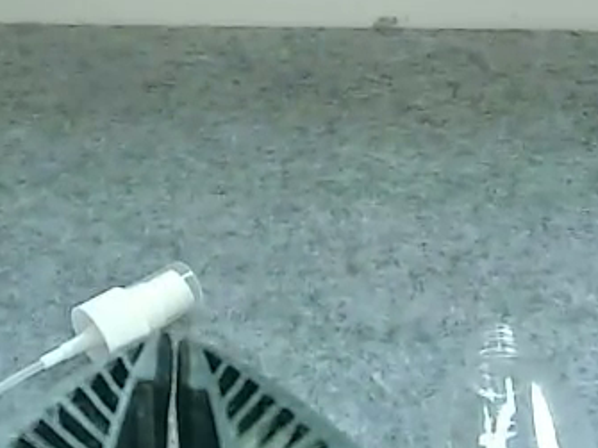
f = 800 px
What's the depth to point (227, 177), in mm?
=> I'd estimate 339 mm.
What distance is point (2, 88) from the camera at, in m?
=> The depth is 0.397 m.
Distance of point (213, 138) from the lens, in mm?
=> Maybe 362 mm.
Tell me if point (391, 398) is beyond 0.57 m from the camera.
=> No
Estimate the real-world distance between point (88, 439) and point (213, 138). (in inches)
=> I'd say 10.6 in.
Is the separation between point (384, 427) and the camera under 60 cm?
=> Yes
